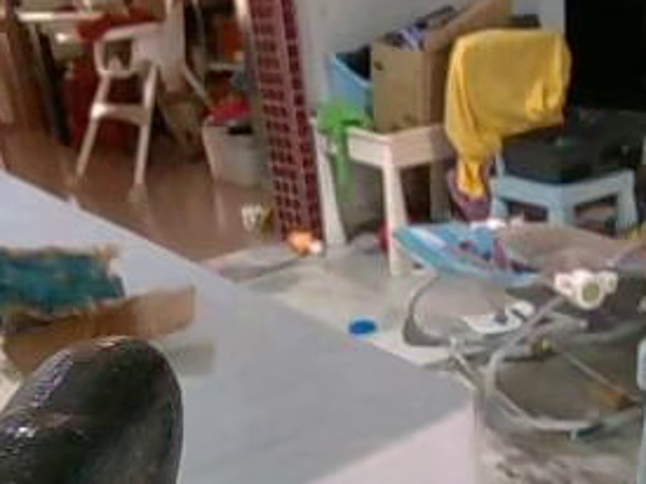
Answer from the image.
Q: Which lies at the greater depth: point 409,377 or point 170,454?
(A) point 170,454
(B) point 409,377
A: (B)
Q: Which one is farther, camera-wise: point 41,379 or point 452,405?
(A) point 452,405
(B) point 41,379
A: (A)
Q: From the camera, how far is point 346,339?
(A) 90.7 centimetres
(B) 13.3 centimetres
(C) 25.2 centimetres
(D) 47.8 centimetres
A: (D)
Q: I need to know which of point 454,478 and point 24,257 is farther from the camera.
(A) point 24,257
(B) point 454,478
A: (A)
